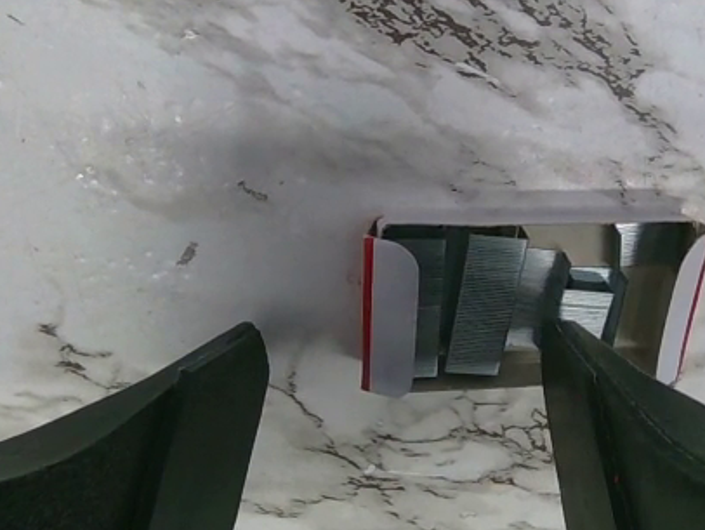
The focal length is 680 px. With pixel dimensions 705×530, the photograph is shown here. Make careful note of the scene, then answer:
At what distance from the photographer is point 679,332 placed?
15.1 centimetres

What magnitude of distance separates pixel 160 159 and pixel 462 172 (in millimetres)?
60

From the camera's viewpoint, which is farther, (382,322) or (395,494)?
(395,494)

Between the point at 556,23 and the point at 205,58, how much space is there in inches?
2.59

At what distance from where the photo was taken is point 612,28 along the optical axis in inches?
4.90

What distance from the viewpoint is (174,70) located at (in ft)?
0.42

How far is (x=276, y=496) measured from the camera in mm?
179

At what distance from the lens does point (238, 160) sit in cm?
13.7

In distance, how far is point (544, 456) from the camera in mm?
175

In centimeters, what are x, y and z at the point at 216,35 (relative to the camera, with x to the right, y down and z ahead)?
(-2.4, -4.2, 12.6)

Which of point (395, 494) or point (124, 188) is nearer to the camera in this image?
point (124, 188)

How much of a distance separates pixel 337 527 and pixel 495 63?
12.7 centimetres

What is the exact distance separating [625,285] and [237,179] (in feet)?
0.28

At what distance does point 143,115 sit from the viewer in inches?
5.23

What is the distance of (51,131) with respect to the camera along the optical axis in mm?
134

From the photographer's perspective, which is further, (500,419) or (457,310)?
(500,419)

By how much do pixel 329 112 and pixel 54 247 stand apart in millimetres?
63

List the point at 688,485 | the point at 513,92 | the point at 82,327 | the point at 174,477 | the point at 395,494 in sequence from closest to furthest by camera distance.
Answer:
1. the point at 688,485
2. the point at 174,477
3. the point at 513,92
4. the point at 82,327
5. the point at 395,494

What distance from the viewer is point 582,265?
0.14 metres

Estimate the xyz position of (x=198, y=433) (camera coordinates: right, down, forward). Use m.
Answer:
(-0.023, 0.026, 0.108)

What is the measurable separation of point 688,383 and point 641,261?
44mm

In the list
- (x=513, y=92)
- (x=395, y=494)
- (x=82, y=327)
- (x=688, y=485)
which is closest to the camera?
(x=688, y=485)

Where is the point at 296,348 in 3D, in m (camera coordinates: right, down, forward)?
(-0.012, 0.019, 0.158)
